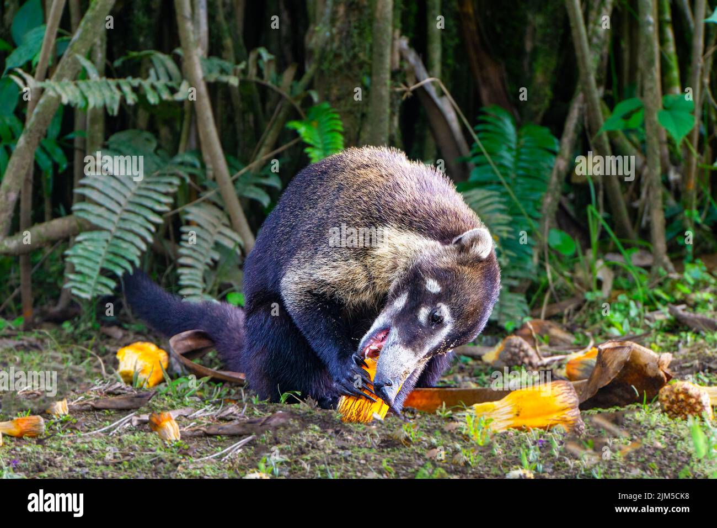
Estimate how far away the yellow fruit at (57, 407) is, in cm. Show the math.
Edge pixels: (45, 410), (69, 410)
Actual size ≈ 10.7 cm
Size in pixels = 69 - 45 = 24 px
Focal length ≈ 770 px
Distance from the camera = focal length * actual size / size in pixels = 770 * 10.7 / 24 = 343.3 cm
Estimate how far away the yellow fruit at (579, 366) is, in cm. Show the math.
Edge pixels: (596, 347), (568, 379)
Actual size ≈ 23.2 cm
Size in pixels = sqrt((596 - 568)^2 + (379 - 347)^2) = 43 px
Distance from the camera = focal length * actual size / size in pixels = 770 * 23.2 / 43 = 415.4 cm
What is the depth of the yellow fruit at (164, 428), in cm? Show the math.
Edge pixels: (149, 426), (179, 426)
Actual size ≈ 12.3 cm
Size in pixels = 179 - 149 = 30 px
Distance from the camera = focal length * actual size / size in pixels = 770 * 12.3 / 30 = 315.7 cm
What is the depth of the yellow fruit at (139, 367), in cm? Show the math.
Edge pixels: (116, 357), (168, 357)
Actual size ≈ 30.2 cm
Size in pixels = 168 - 116 = 52 px
Distance from the camera = focal length * actual size / size in pixels = 770 * 30.2 / 52 = 447.2 cm
